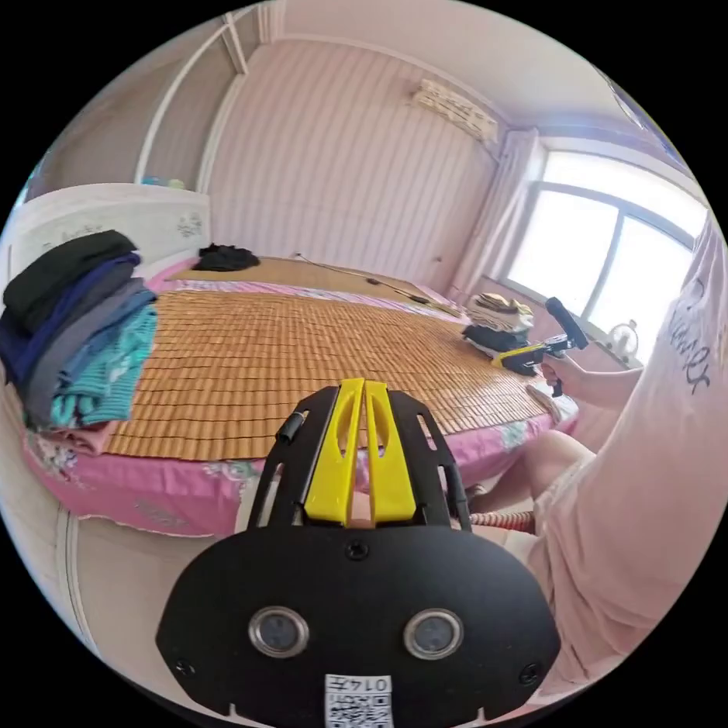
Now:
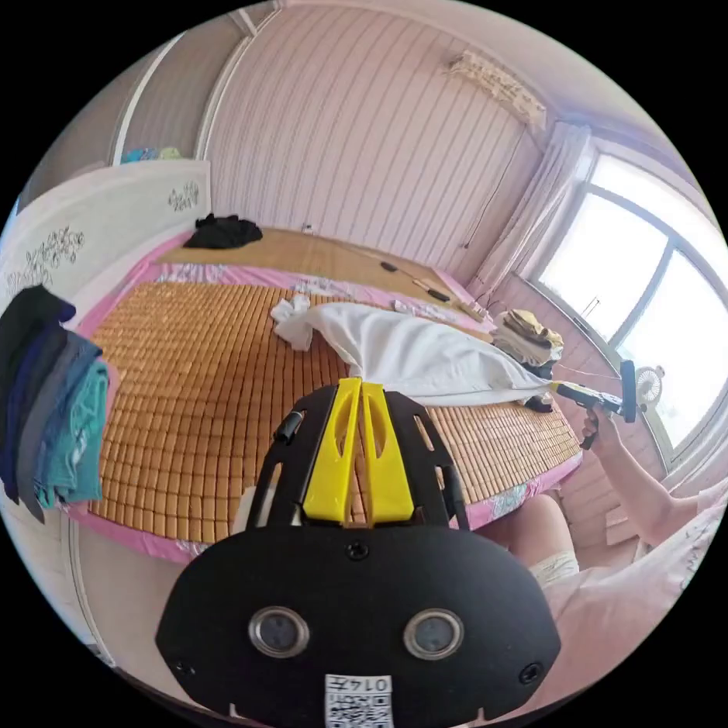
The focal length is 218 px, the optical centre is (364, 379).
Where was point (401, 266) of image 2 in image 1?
[383, 281]
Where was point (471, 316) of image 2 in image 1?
[450, 313]
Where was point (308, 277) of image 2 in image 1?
[306, 288]
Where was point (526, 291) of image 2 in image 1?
[498, 288]
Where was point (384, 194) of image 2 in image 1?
[362, 220]
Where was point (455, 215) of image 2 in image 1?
[426, 232]
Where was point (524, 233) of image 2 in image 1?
[489, 238]
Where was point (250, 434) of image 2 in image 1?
[279, 375]
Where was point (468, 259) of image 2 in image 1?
[442, 270]
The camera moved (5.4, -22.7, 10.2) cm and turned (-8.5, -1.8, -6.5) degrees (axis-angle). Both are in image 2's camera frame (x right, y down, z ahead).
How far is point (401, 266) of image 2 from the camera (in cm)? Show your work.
Match in image 1: (383, 281)
Lens distortion: too large to triangulate
Estimated depth ≈ 171.1 cm
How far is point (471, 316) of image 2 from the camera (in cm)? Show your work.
Match in image 1: (450, 313)
Lens distortion: too large to triangulate
Estimated depth ≈ 143.7 cm
